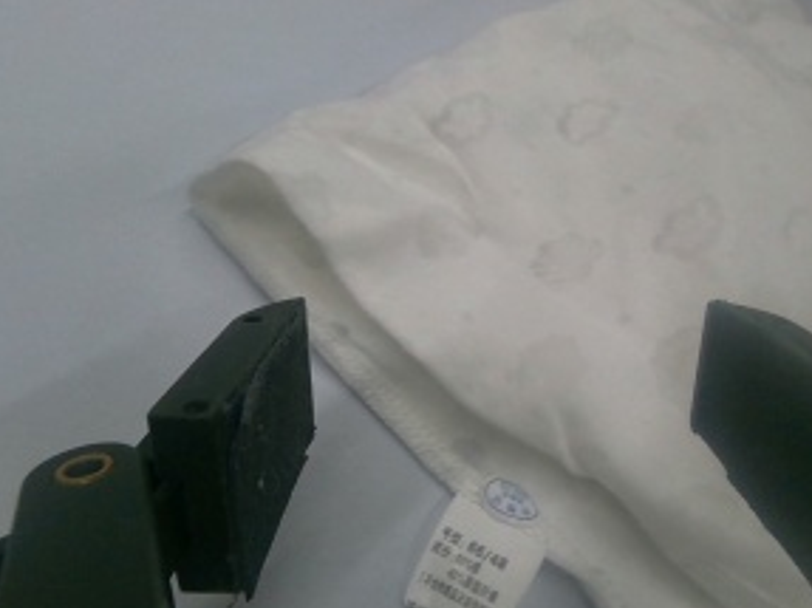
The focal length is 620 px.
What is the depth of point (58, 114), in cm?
14.5
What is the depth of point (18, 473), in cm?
10.9
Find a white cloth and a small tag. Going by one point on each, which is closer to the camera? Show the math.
White cloth: pixel (439, 190), depth ≈ 15.7 cm
Small tag: pixel (479, 561), depth ≈ 12.6 cm
Depths: 12.6 < 15.7
Closer to the camera: small tag
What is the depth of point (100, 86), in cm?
15.2
